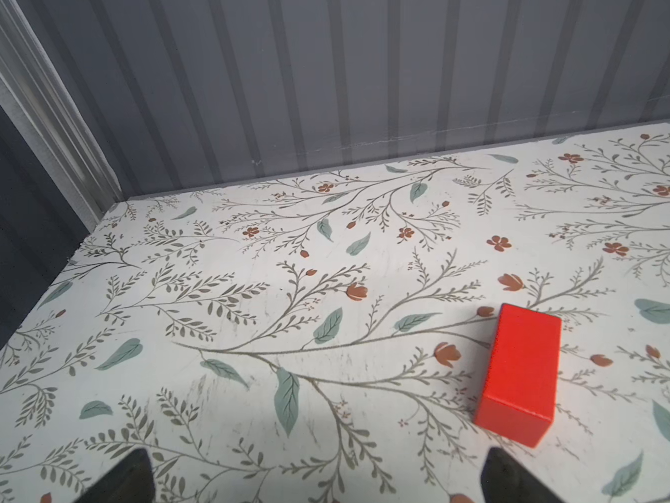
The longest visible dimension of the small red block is 6.2 centimetres.
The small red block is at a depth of 15.0 centimetres.
